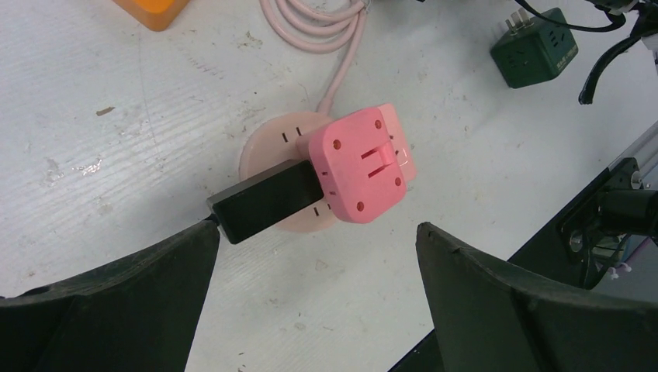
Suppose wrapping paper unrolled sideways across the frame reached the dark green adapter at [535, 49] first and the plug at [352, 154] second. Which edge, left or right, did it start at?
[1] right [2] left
1
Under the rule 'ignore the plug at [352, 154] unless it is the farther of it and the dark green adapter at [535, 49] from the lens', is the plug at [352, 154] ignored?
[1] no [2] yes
2
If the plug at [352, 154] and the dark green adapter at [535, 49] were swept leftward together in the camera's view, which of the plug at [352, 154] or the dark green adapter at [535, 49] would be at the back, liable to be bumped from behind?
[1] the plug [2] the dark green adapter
2
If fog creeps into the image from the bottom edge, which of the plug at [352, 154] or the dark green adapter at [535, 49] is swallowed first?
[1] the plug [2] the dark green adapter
1
